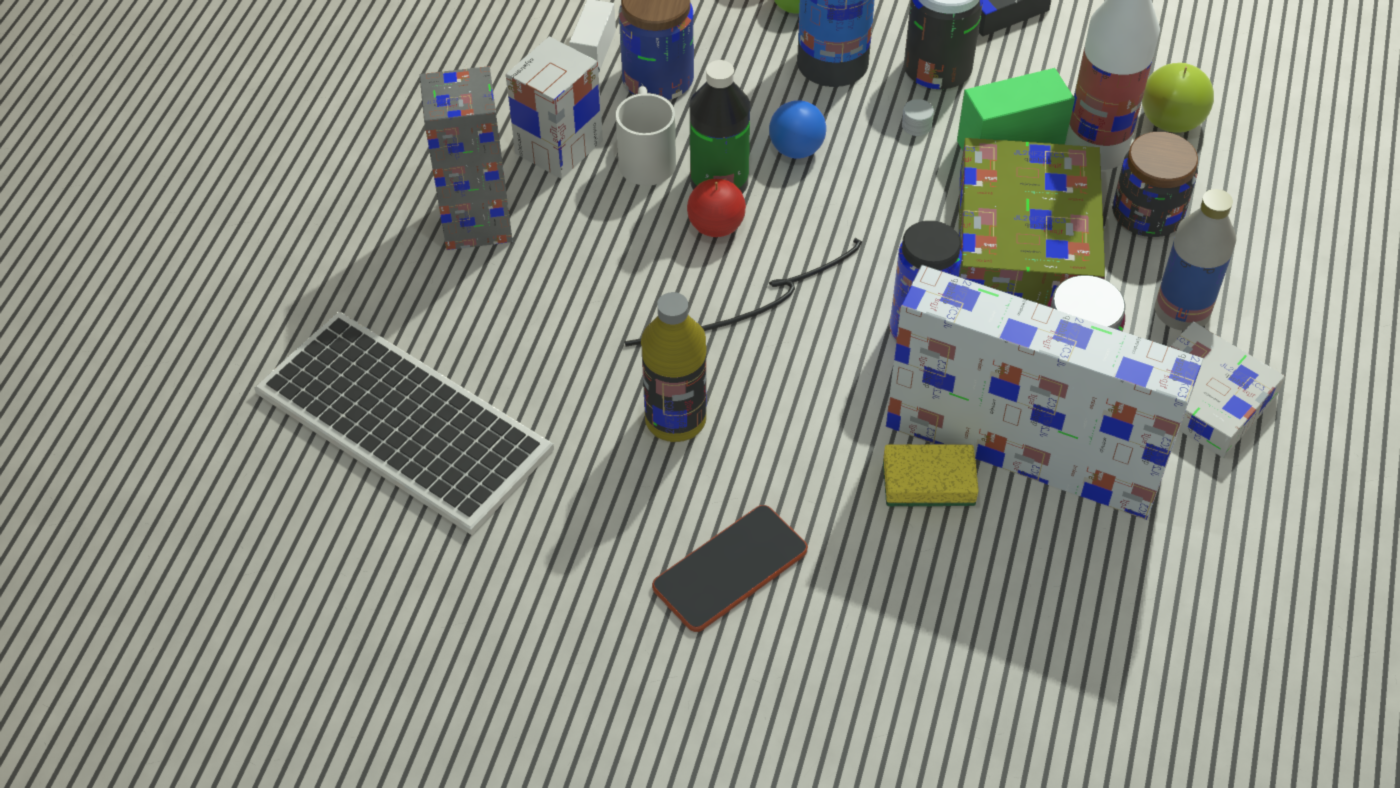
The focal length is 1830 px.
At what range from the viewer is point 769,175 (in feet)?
6.97

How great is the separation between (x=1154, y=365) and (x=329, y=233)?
935 millimetres

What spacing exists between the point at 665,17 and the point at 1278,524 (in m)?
0.88

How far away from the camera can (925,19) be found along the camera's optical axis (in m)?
2.13

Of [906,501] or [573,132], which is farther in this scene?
[573,132]

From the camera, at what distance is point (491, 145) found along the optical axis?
1939mm

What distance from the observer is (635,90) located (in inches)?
86.22

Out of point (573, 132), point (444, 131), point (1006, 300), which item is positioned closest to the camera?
point (1006, 300)

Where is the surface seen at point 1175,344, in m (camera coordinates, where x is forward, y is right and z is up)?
(1.925, 0.501, 0.052)

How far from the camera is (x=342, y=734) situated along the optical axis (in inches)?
66.82

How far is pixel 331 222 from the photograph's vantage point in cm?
208.4

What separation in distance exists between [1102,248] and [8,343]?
3.900 ft

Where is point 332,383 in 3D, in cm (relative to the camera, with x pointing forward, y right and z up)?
(192.7, -38.7, 1.1)

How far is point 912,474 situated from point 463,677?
0.49 m

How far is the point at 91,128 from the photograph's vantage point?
217.7 centimetres

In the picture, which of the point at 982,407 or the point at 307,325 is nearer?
the point at 982,407

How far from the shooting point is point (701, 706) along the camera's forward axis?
1.71 metres

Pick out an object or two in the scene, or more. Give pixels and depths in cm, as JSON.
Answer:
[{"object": "mug", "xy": [646, 138], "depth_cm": 205.6}, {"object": "box", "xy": [466, 157], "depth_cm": 194.7}]
